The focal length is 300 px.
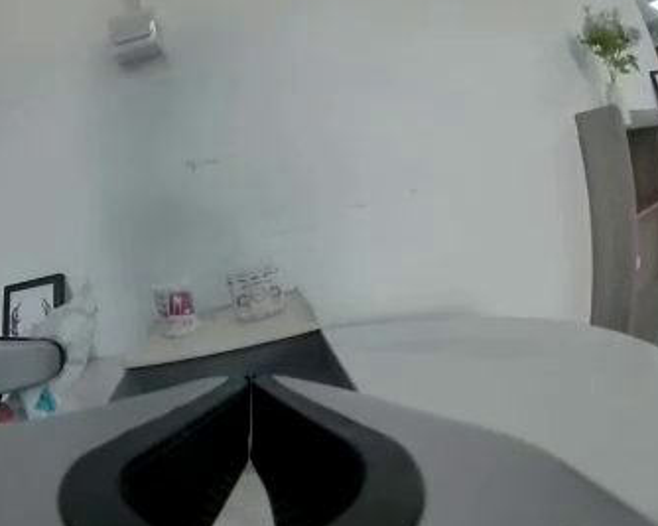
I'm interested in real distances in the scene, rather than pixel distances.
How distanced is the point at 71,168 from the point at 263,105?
0.371m

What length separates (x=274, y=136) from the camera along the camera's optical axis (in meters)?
0.472

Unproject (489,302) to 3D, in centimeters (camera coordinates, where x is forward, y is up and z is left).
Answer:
(64.3, -8.8, -34.7)

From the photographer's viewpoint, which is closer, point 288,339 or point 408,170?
point 288,339

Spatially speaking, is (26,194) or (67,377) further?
(26,194)

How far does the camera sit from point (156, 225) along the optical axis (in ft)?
1.457

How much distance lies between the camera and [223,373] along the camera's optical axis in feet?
1.013

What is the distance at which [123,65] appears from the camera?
372 millimetres

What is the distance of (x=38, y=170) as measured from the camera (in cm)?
36.3

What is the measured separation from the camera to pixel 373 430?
0.078 meters

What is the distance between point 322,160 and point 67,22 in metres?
0.587

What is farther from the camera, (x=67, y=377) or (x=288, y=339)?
(x=288, y=339)

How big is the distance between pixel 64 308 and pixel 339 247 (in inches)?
17.19

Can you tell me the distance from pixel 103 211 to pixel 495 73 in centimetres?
84.8

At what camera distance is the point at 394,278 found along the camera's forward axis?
1.879 ft

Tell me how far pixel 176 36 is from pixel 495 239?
74.3cm

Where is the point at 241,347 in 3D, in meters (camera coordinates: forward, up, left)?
(0.321, -0.097, 0.095)

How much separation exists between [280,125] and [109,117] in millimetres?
312

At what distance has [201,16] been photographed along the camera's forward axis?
0.396 m

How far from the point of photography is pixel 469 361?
34.8cm

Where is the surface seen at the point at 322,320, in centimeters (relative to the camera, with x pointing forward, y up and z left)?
(54.9, -10.4, 1.1)
